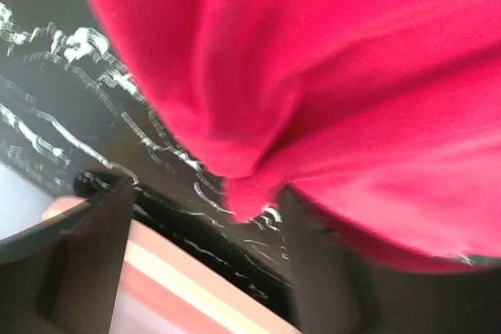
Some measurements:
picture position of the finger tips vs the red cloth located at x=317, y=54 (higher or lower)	Lower.
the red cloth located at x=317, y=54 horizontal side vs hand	Right.
